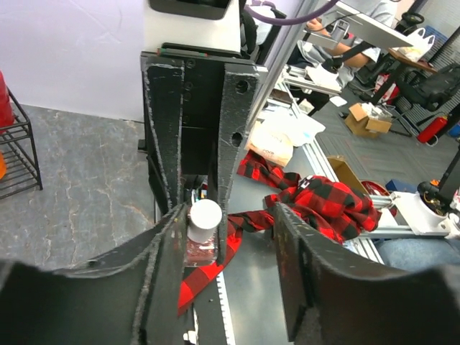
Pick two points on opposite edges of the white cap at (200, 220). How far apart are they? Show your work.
Real size ~ 1.5 cm
Endpoints: (189, 219), (219, 222)
Apparent size = sqrt((219 - 189)**2 + (222 - 219)**2) = 30 px
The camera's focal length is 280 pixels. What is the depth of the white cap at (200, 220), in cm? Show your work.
Depth = focal length * real size / apparent size = 280 * 1.5 / 30 = 14.0 cm
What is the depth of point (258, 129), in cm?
85.0
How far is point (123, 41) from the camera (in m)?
0.66
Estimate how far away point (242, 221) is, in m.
0.61
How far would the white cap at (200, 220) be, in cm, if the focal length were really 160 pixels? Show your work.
Depth = focal length * real size / apparent size = 160 * 1.5 / 30 = 8.0 cm
